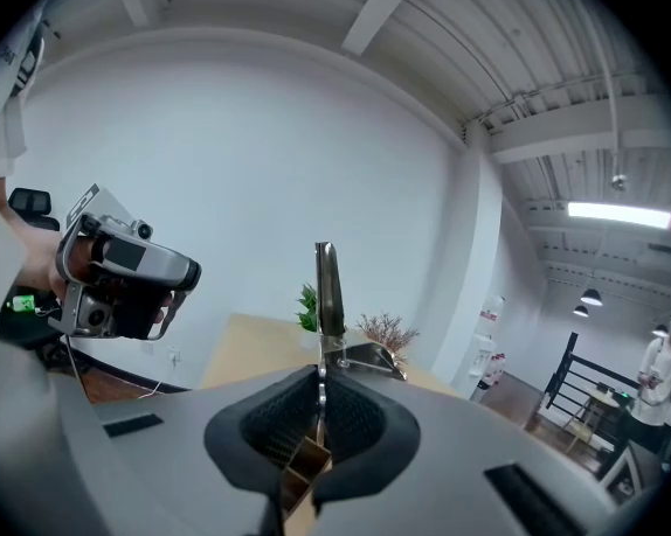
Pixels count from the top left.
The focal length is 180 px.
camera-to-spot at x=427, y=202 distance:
1.319m
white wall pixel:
x=243, y=154
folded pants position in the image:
Not found
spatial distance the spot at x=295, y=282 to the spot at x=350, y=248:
0.398m
